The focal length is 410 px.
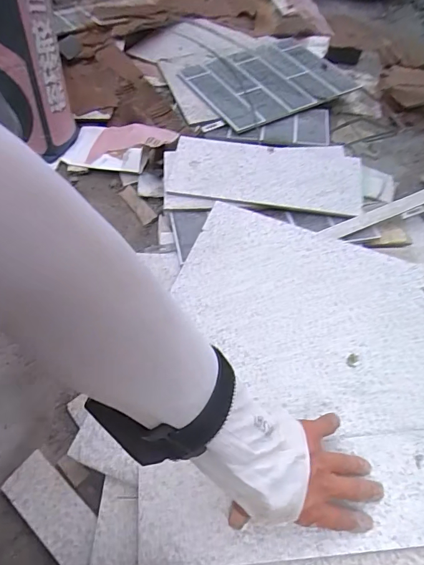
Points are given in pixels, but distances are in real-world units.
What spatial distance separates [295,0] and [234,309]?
1.10 meters

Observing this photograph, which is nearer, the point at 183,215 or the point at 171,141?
the point at 183,215

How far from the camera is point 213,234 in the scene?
22.61 inches

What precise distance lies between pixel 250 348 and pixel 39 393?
267 millimetres

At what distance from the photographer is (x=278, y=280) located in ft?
1.75

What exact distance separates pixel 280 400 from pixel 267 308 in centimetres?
11.5

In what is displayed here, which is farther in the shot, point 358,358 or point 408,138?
point 408,138

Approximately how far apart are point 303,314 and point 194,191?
10.75 inches

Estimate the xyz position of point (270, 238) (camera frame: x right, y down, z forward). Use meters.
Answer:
(0.084, -0.062, 0.576)

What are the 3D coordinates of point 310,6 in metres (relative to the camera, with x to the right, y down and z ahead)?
(0.292, -0.819, 1.205)

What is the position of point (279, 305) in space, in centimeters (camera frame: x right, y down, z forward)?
(8.6, 3.0, 51.7)

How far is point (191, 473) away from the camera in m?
0.41

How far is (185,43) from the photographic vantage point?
3.413 feet

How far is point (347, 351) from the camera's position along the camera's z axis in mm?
490

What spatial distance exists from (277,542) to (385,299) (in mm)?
314

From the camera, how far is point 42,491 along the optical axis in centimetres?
43.6

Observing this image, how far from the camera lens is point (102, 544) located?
395mm

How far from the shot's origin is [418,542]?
1.249 feet

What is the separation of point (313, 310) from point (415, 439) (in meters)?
0.18

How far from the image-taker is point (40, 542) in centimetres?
41.5

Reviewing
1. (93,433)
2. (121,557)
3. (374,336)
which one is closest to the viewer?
(121,557)

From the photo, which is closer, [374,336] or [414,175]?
[374,336]

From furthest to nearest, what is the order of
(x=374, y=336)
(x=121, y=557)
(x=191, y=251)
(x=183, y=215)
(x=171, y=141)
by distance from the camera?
1. (x=171, y=141)
2. (x=183, y=215)
3. (x=191, y=251)
4. (x=374, y=336)
5. (x=121, y=557)
